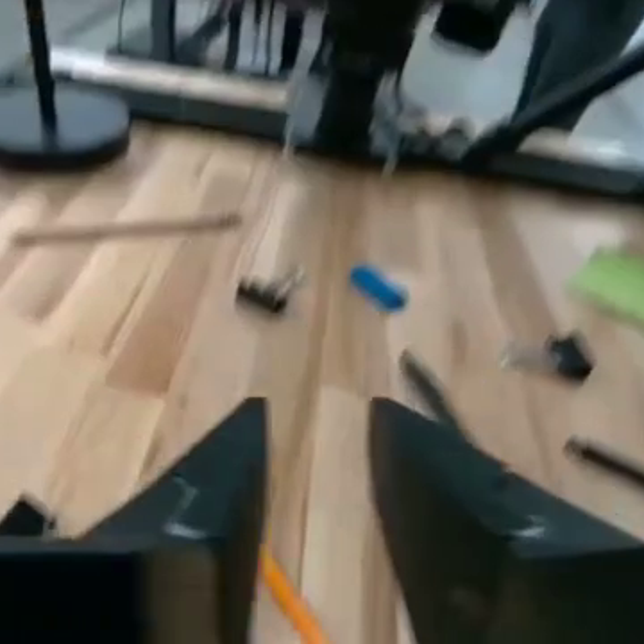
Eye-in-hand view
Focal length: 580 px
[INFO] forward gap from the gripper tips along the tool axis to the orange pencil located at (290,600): 0.105 m
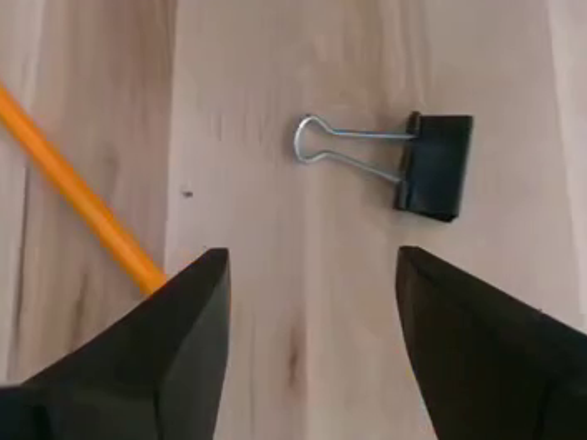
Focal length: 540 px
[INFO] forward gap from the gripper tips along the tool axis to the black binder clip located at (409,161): 0.066 m
